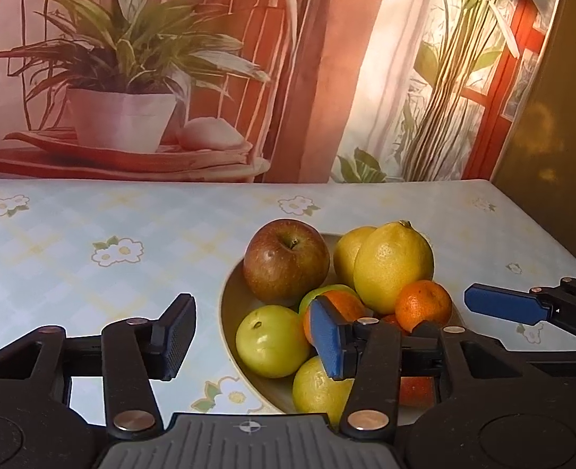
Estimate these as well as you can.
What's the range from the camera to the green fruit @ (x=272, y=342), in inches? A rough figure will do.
~9 in
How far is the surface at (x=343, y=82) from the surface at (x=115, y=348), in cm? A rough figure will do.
~52 cm
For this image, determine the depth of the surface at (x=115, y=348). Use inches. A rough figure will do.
~3 in
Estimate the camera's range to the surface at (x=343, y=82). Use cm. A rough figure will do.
~53 cm
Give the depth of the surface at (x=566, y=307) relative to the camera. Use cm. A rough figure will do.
~18 cm
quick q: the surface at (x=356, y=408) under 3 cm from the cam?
No
